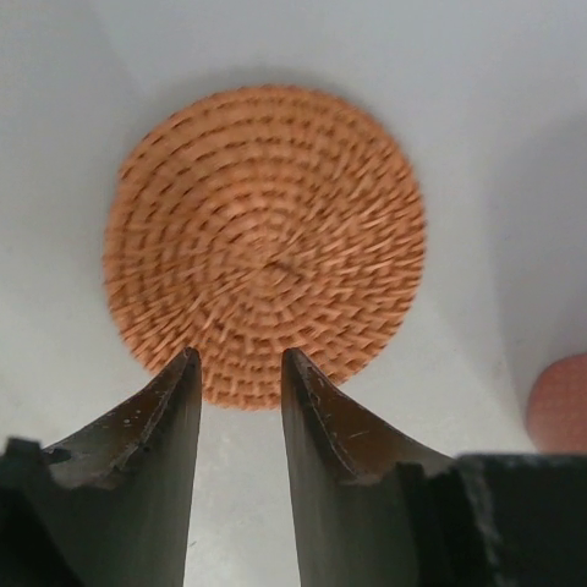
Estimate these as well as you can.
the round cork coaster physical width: 0.098 m
